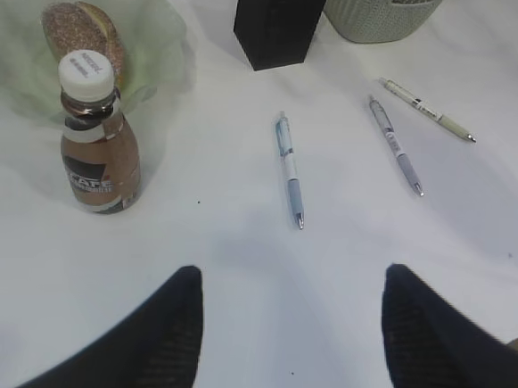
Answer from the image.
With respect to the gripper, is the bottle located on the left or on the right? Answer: left
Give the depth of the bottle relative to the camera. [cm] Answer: 32.6cm
